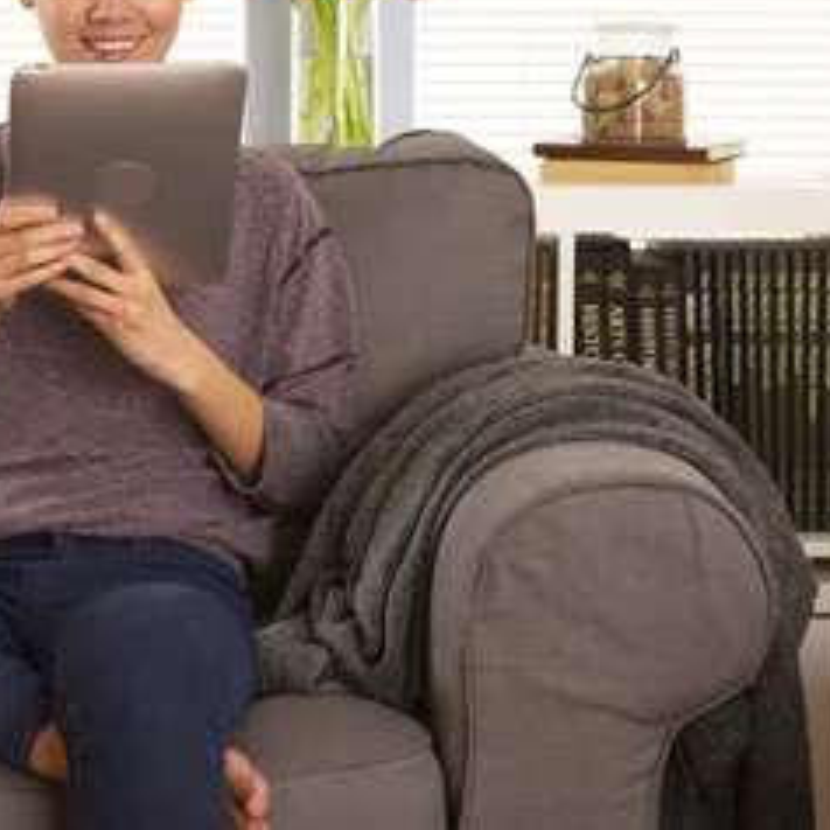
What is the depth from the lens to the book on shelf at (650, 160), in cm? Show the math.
Edges: (534, 156), (743, 156)
True size across the view ≈ 25.6 cm
Apparent size = 743 − 534 = 209 px
Focal length ≈ 2410 px
Depth = focal length × true size ÷ apparent size = 2410 × 25.6 ÷ 209 = 295.2 cm
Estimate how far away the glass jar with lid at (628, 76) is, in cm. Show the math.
Edges: (628, 21), (628, 144)
True size across the view ≈ 15.6 cm
Apparent size = 144 − 21 = 123 px
Depth = focal length × true size ÷ apparent size = 2410 × 15.6 ÷ 123 = 305.7 cm
